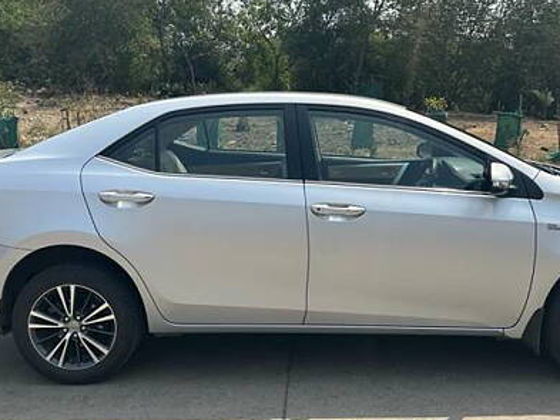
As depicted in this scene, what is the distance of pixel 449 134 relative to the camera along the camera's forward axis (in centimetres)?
423

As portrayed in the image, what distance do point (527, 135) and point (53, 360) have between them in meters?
16.6

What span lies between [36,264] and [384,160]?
2154 millimetres

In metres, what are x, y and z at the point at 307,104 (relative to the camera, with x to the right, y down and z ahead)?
(0.16, -0.64, 4.33)

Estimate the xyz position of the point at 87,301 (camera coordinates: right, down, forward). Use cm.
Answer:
(-112, 53, 426)

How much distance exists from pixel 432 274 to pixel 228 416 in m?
1.38

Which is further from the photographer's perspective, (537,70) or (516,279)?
(537,70)

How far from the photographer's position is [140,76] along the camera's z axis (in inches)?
1193

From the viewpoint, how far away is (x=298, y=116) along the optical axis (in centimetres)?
431

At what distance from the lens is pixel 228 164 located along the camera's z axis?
4277 millimetres

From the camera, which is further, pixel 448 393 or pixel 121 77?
pixel 121 77

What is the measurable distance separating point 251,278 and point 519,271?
154cm

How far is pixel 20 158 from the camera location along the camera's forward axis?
14.3 ft

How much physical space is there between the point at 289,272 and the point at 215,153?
2.82 feet

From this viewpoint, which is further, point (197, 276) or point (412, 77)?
point (412, 77)

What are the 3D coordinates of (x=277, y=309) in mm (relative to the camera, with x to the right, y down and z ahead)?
(-15, 579, 4197)

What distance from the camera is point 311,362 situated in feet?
15.2

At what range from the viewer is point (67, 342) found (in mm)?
4279

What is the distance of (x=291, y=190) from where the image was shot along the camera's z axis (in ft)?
13.6

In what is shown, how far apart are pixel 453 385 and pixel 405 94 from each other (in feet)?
84.9

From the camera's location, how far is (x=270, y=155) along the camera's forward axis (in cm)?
426
